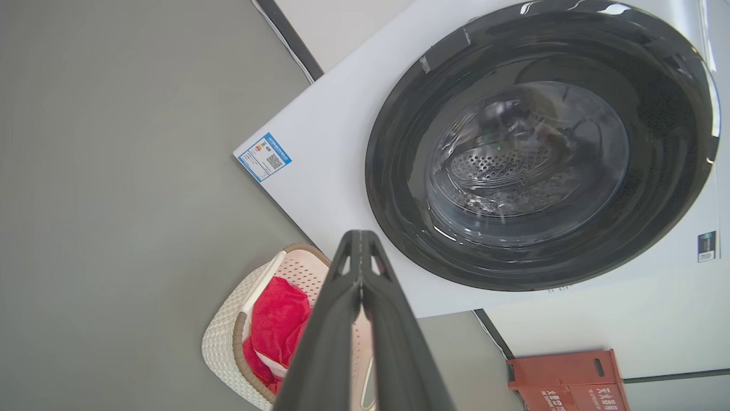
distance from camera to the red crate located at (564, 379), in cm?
179.6
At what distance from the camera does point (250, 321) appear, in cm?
52.2
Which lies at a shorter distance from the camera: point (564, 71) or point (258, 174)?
point (564, 71)
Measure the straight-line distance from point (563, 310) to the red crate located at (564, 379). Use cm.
53.1
